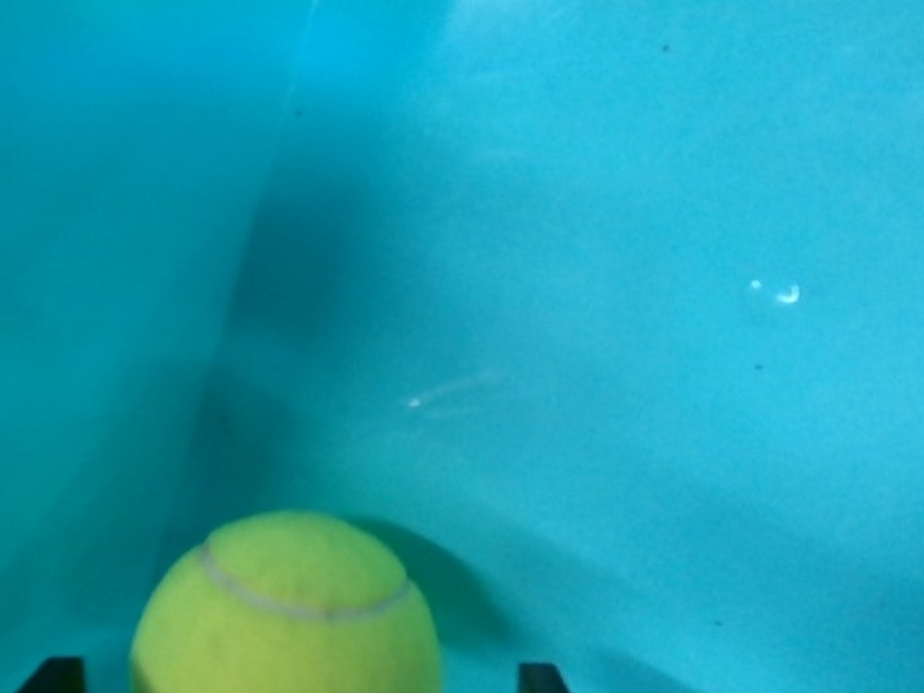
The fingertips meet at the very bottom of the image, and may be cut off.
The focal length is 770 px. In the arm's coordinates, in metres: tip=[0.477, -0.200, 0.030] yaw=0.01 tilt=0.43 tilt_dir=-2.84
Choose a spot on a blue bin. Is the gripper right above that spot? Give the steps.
Blue bin: pixel (547, 253)
Spot straight below the gripper: (307, 682)
Gap right in the picture ≈ 0.041 m
Gap up in the picture ≈ 0.089 m
Picture right, in the arm's axes = (cos(yaw), sin(yaw)) = (cos(0.01), sin(0.01)) = (1.000, 0.010)
Picture up, in the arm's axes = (-sin(yaw), cos(yaw)) = (-0.010, 1.000)
Move = gap right · picture right + gap up · picture up = 0.041 · (1.000, 0.010) + 0.089 · (-0.010, 1.000) = (0.040, 0.089) m
Target = tip + move = (0.477, -0.200) + (0.040, 0.089) = (0.517, -0.111) m
Distance to move = √(0.040² + 0.089²) = 0.098 m
Lined up (within 0.02 m)? 0.098 ≥ 0.02, so no
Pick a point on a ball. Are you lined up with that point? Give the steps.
Ball: pixel (285, 656)
Spot straight below the gripper: (307, 682)
Gap right in the picture ≈ 0.004 m
Gap up in the picture ≈ 0.016 m
Picture right, in the arm's axes = (cos(yaw), sin(yaw)) = (cos(0.01), sin(0.01)) = (1.000, 0.010)
Picture up, in the arm's axes = (-sin(yaw), cos(yaw)) = (-0.010, 1.000)
Move = gap right · picture right + gap up · picture up = 0.004 · (1.000, 0.010) + 0.016 · (-0.010, 1.000) = (0.004, 0.016) m
Target = tip + move = (0.477, -0.200) + (0.004, 0.016) = (0.481, -0.184) m
Distance to move = √(0.004² + 0.016²) = 0.016 m
Lined up (within 0.02 m)? 0.016 < 0.02, so yes
